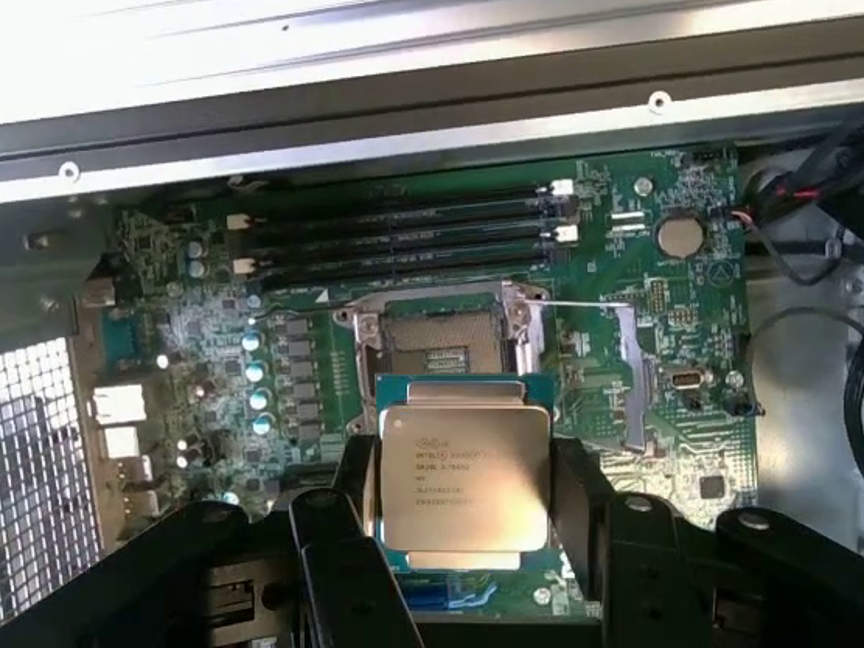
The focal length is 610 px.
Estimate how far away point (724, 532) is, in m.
0.10
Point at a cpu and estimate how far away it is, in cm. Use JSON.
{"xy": [462, 477], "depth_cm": 13.9}
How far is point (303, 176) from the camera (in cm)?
28.7
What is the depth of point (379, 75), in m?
0.14
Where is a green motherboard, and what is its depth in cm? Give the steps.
Position in the image: (195, 322)
Endpoints: (107, 373), (746, 334)
Size in pixels = √((746 − 107)² + (373 − 334)²) = 640 px
Real size ≈ 30.3 cm
Depth = focal length × real size / size in pixels = 610 × 30.3 / 640 = 28.9 cm
